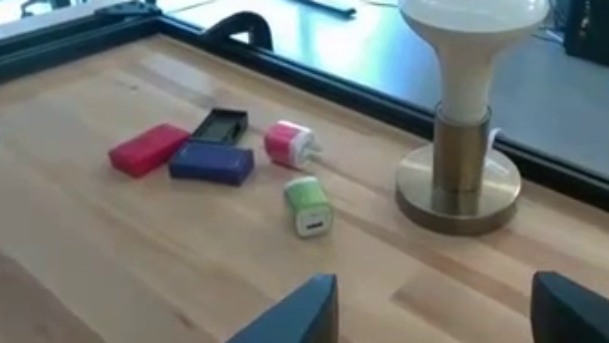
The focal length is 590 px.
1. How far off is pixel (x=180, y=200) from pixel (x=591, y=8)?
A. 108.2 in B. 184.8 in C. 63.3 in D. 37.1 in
A
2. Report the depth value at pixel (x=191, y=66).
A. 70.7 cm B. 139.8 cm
A
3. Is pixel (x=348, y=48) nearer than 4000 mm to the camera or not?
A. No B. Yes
B
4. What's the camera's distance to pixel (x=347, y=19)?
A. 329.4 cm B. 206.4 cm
A
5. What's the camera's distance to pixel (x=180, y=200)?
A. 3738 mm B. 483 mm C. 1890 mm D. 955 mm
B
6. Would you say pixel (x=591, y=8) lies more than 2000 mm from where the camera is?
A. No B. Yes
B
